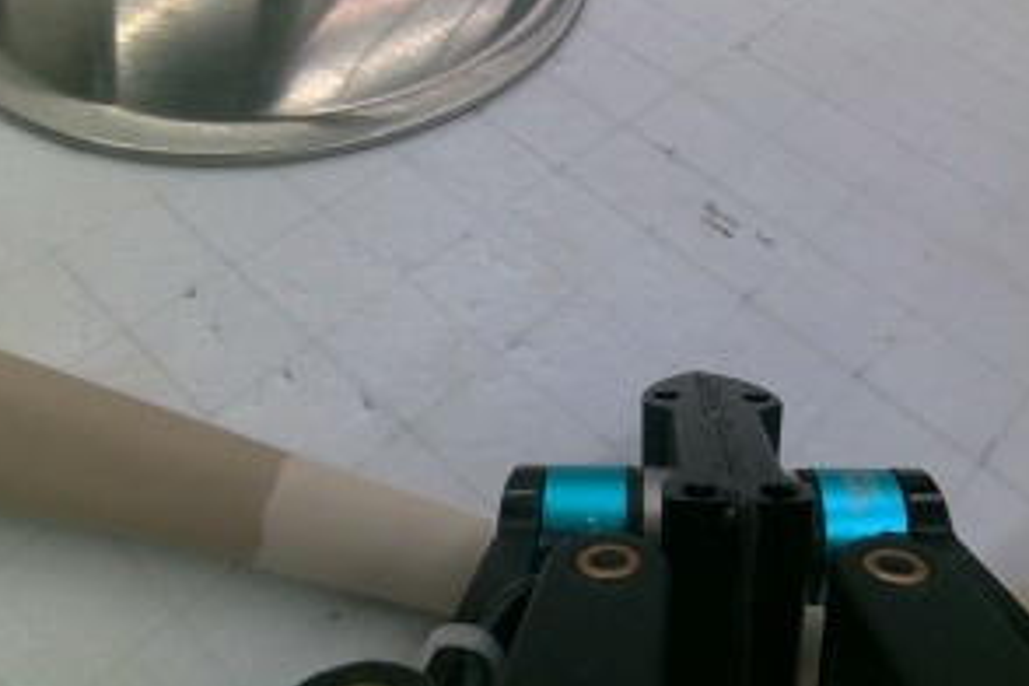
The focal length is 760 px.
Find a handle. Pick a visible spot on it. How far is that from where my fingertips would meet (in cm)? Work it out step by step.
Where the fingertips would meet: pixel (695, 456), depth ≈ 11.4 cm
Handle: pixel (99, 460), depth ≈ 9.8 cm
Forward = object depth − fingertip depth = 9.8 − 11.4 = -1.6 cm
Right of the fingertips ≈ -7.9 cm
Down from the fingertips ≈ 0.0 cm
Total distance = √(forward² + right² + down²) = √((-1.6)² + (-7.9)² + 0.0²) = 8.1 cm
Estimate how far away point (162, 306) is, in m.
0.129
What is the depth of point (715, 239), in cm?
14.5
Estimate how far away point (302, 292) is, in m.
0.132
